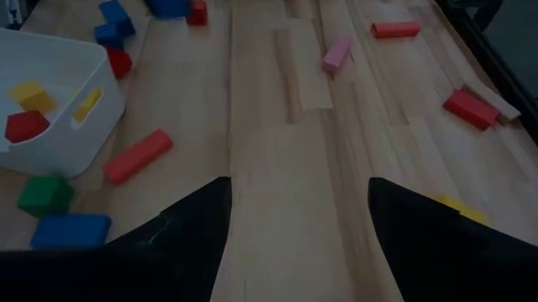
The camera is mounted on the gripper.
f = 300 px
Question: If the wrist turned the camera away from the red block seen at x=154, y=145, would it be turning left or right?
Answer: right

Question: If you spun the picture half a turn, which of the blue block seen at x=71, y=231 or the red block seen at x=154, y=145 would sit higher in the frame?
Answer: the blue block

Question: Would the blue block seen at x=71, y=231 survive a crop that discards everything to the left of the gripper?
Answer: no

